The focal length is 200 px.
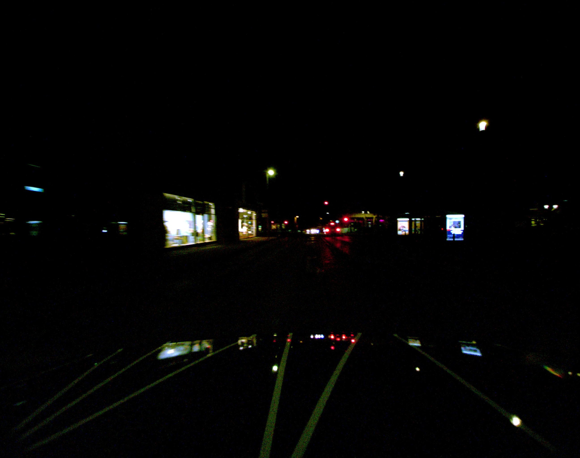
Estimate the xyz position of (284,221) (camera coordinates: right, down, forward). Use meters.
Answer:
(-1.98, -2.93, 60.16)

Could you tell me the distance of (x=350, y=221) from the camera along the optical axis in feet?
150

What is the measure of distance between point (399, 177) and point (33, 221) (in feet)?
176

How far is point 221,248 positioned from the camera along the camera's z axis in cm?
1488

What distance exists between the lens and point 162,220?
1158cm

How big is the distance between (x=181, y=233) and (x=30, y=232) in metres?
7.36

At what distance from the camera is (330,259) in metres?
9.99

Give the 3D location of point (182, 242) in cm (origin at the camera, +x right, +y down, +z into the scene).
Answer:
(-739, 73, 1388)

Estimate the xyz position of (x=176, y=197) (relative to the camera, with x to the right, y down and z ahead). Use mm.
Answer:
(-7951, -2306, 14087)

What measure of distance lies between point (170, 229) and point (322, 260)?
33.1 ft

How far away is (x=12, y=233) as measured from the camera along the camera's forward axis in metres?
10.6

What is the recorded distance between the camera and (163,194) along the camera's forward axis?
38.1ft

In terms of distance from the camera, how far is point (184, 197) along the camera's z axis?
13.4m

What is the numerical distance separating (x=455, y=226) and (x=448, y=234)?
836 millimetres

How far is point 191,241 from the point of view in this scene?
15.6 metres

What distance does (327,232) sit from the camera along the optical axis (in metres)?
29.9

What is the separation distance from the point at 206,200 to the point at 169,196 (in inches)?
129

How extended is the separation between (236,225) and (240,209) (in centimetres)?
215
